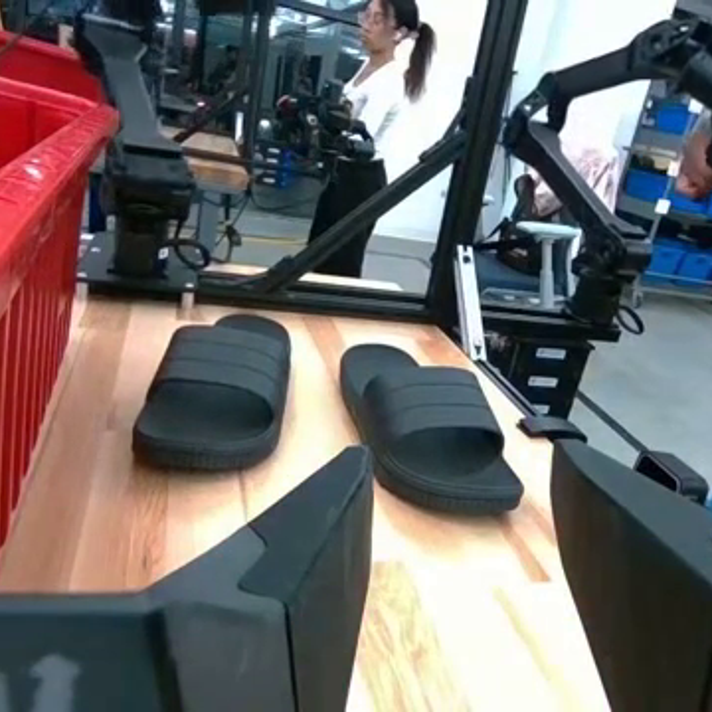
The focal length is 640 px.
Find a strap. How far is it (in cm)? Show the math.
Location: (420, 398)
Edge pixels: (366, 404), (488, 410)
Apparent size = √((488 - 366)² + (410 - 404)²) = 122 px
True size ≈ 9.3 cm
Distance from the camera = focal length × true size / apparent size = 640 × 9.3 / 122 = 48.8 cm
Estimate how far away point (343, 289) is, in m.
0.858
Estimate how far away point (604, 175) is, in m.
2.837
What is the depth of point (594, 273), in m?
0.930
